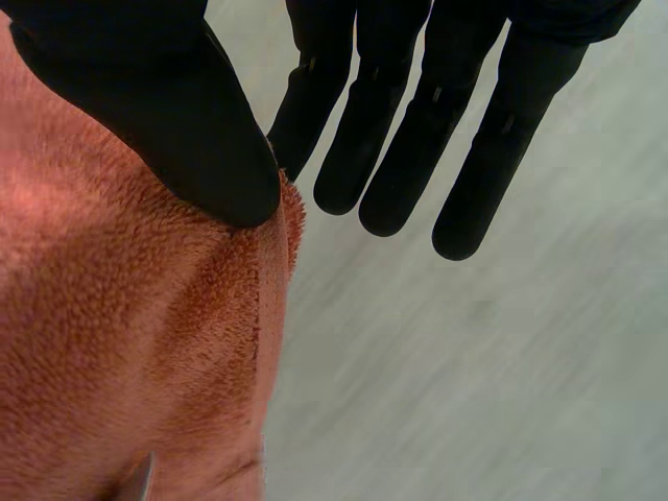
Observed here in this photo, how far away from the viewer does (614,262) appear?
48.6 cm

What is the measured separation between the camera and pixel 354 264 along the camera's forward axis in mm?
572

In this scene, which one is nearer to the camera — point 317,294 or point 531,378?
point 531,378

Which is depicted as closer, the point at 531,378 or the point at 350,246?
the point at 531,378

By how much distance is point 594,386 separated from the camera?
45.9 centimetres

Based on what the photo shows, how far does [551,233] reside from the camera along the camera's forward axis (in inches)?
20.24

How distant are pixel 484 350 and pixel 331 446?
226 millimetres

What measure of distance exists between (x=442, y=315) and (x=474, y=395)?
0.10 m

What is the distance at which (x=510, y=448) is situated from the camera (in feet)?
1.52

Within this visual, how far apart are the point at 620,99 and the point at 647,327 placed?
0.29 m

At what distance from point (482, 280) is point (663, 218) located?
0.721 feet

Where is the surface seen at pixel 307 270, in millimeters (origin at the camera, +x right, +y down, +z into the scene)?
(-33, 34, 588)

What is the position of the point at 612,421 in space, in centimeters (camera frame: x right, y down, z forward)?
(30.9, 19.1, 44.6)

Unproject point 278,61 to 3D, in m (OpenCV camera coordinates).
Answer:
(-0.090, -0.320, 0.704)

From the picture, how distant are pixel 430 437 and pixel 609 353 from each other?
22.6 centimetres

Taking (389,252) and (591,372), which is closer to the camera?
(591,372)

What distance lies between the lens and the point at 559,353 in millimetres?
476

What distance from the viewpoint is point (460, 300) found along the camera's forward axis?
20.54 inches

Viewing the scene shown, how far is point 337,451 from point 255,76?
60.1 centimetres

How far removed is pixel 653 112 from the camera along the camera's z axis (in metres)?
0.52

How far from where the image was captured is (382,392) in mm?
517
